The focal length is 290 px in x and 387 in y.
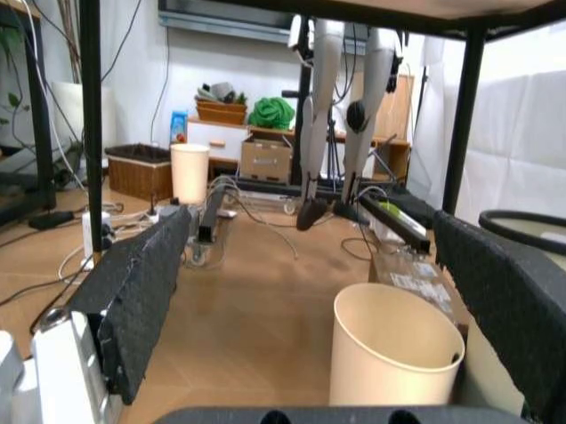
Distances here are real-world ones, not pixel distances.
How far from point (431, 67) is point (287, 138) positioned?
116.3 centimetres

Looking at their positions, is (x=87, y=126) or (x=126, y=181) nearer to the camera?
(x=87, y=126)

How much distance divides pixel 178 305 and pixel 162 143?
6.207 feet

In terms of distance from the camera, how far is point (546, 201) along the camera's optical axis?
1.303m

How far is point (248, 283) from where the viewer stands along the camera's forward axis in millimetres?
1171

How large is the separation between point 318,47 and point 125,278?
105.4 centimetres

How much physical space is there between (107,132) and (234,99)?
101.2cm

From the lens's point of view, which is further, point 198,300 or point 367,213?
point 367,213

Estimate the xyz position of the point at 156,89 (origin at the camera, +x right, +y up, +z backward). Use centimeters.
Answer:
(-110.3, 80.3, -248.3)

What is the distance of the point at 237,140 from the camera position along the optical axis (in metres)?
2.280

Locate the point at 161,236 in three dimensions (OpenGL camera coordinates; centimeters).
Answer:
(-4.2, -0.6, -9.9)

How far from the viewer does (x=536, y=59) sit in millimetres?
1381

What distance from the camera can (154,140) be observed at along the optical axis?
2569 mm

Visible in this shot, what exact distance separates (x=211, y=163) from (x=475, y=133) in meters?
1.840

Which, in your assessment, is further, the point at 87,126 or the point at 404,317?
the point at 87,126

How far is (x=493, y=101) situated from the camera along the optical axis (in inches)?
62.96

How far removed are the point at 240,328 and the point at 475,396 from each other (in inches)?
25.86

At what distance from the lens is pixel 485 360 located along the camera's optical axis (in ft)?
1.389

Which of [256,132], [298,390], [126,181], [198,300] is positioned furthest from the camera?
[256,132]

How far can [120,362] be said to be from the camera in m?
0.075

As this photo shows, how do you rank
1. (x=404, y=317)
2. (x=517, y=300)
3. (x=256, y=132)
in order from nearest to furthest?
1. (x=517, y=300)
2. (x=404, y=317)
3. (x=256, y=132)

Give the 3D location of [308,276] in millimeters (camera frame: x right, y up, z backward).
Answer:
(113, -211, -1279)

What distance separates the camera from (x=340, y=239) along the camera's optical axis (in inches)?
67.33
